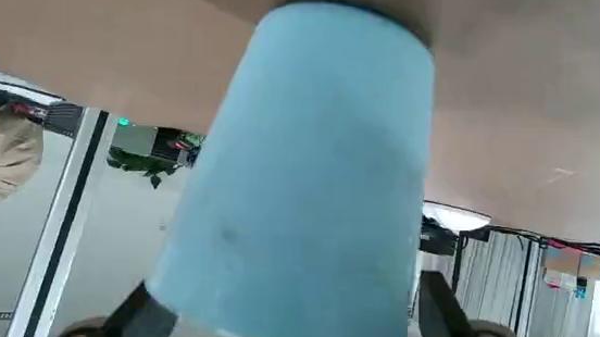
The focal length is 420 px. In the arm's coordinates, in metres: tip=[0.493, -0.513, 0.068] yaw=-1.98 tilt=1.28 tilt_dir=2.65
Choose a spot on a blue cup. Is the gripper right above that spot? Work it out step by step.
Blue cup: pixel (288, 257)
Where the gripper would land: (351, 78)
Error right in the picture ≈ -0.001 m
Error up in the picture ≈ 0.074 m (measured in the arm's xy plane; from this camera angle, the point appears below the landing spot)
Picture right, in the arm's axes = (cos(yaw), sin(yaw)) = (cos(-1.98), sin(-1.98)) = (-0.398, -0.917)
Picture up, in the arm's axes = (-sin(yaw), cos(yaw)) = (0.917, -0.398)
Move = error right · picture right + error up · picture up = -0.001 · (-0.398, -0.917) + 0.074 · (0.917, -0.398) = (0.068, -0.029) m
Target = tip + move = (0.493, -0.513) + (0.068, -0.029) = (0.561, -0.542) m
Length of the move = √(0.068² + (-0.029)²) = 0.074 m
Lined up (within 0.02 m)? 0.074 ≥ 0.02, so no
